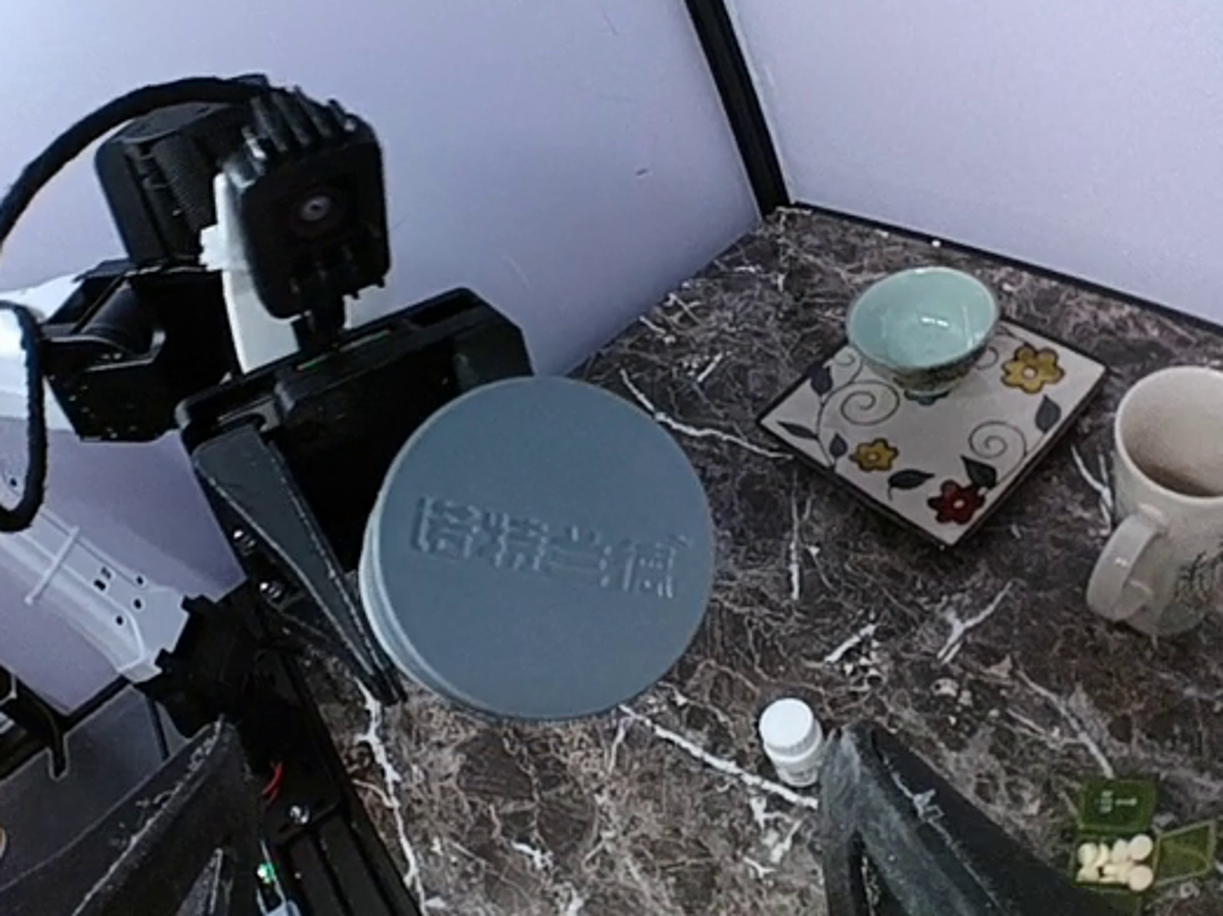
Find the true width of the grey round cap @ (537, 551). 0.049 m
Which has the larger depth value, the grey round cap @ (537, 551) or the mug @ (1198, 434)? The mug
